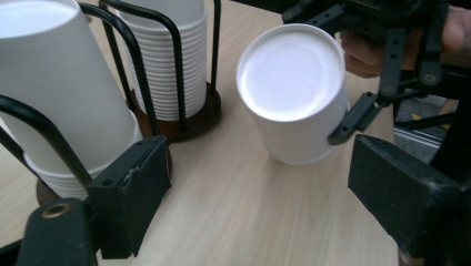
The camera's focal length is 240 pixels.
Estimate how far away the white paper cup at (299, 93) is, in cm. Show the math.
True span ~ 5.0 cm
Edges: (242, 99), (343, 89)
Span in the image = sqrt((343 - 242)**2 + (99 - 89)**2) = 101 px
Distance from the camera = focal length * true span / span in the image = 240 * 5.0 / 101 = 11.9 cm
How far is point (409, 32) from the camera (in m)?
0.16
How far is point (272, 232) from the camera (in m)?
0.20
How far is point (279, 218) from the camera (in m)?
0.21
